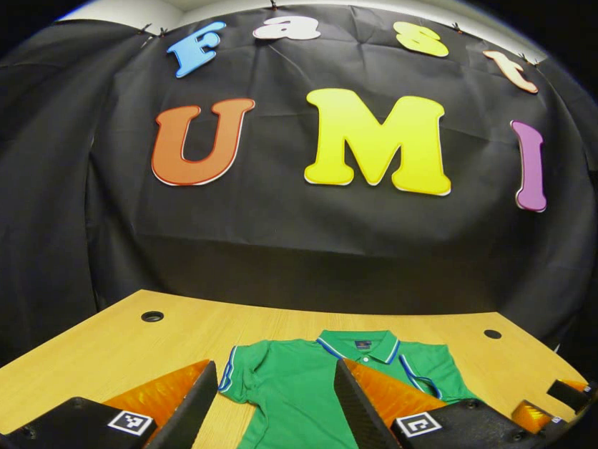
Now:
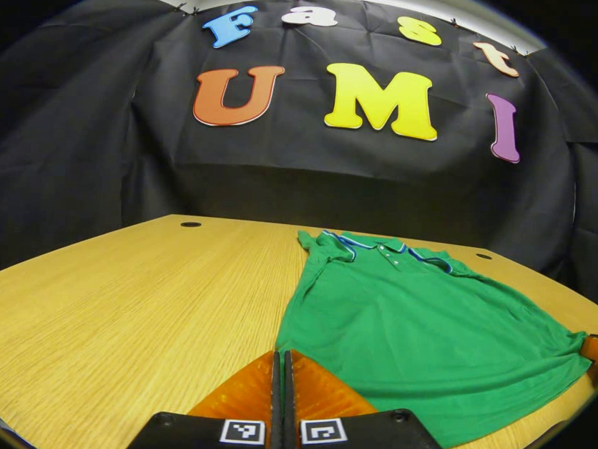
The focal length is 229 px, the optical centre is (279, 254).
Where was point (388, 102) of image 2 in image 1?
[388, 143]
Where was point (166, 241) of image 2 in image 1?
[124, 351]
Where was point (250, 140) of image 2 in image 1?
[216, 206]
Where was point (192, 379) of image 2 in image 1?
out of view
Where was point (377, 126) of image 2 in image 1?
[373, 180]
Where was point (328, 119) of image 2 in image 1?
[310, 173]
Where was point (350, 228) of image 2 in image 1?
[342, 310]
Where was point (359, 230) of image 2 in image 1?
[351, 313]
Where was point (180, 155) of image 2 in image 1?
[142, 222]
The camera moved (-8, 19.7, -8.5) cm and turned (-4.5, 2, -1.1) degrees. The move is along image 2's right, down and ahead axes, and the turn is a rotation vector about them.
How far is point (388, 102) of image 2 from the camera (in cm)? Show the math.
Match in image 1: (388, 143)
Lens distortion: too large to triangulate
Depth ≈ 47.8 cm
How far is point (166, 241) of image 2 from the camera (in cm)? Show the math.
Match in image 1: (124, 351)
Lens distortion: too large to triangulate
Depth ≈ 39.9 cm
